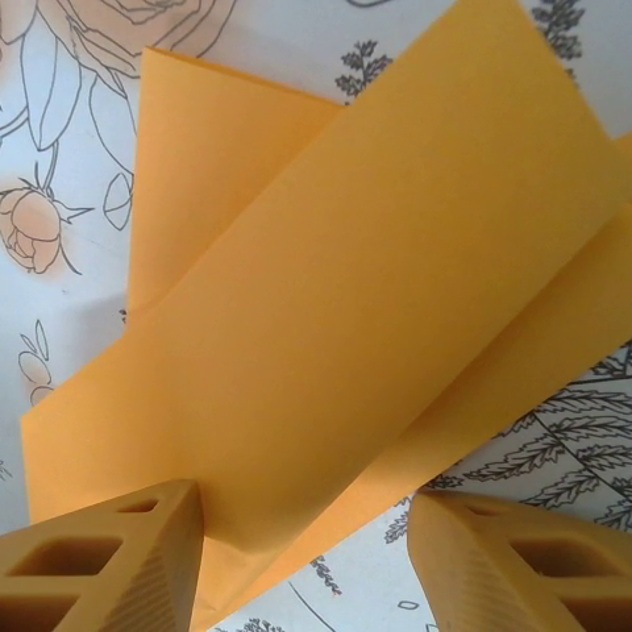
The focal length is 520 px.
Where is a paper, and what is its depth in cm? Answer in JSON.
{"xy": [300, 348], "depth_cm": 7.2}
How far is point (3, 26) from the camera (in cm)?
8.3
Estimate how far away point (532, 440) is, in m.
0.07
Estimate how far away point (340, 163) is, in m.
0.06
